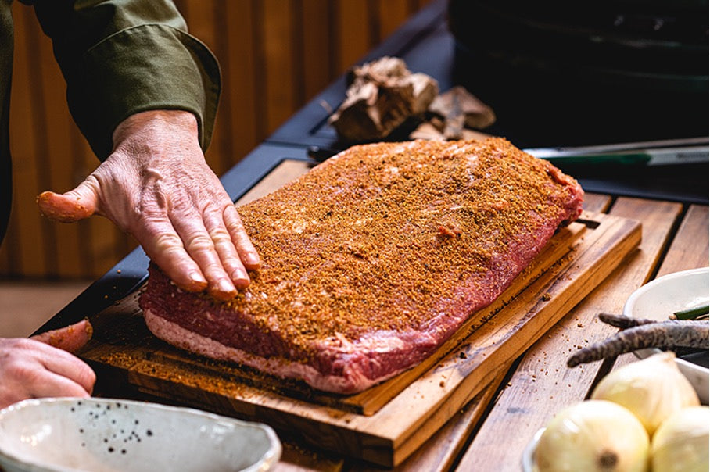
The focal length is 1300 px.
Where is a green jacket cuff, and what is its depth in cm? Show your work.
Position in the image: (144, 82)
Opposite edges: (69, 98), (217, 65)
Apparent size = sqrt((217 - 69)**2 + (98 - 65)**2) = 152 px
Physical size ~ 15.6 cm
Depth = focal length * physical size / apparent size = 1300 * 15.6 / 152 = 133.4 cm
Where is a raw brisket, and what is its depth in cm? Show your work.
Position in the image: (374, 260)
Opposite edges: (174, 345), (571, 179)
Apparent size = sqrt((571 - 174)**2 + (345 - 179)**2) = 430 px
Physical size ~ 38.4 cm
Depth = focal length * physical size / apparent size = 1300 * 38.4 / 430 = 116.1 cm
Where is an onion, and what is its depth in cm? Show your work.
Position in the image: (648, 389)
Opposite edges: (595, 387), (694, 391)
Apparent size = sqrt((694 - 595)**2 + (391 - 387)**2) = 99 px
Physical size ~ 7.1 cm
Depth = focal length * physical size / apparent size = 1300 * 7.1 / 99 = 93.2 cm
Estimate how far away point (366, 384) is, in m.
1.035
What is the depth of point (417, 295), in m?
1.115
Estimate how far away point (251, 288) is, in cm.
110.3
